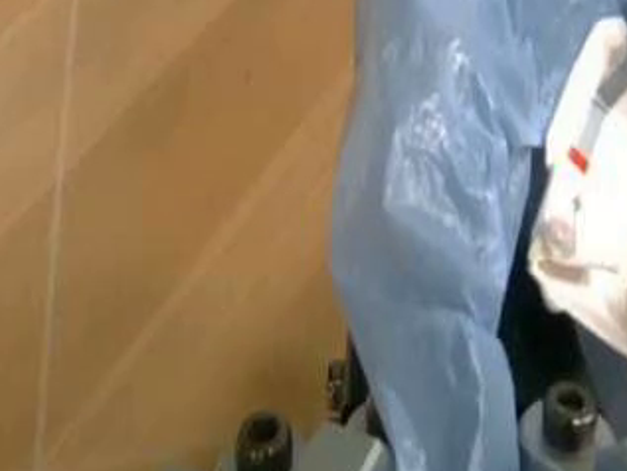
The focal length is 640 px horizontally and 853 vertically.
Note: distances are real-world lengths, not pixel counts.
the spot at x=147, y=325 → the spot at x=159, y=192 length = 94 mm.
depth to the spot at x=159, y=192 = 566 mm.
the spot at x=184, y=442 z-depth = 476 mm.
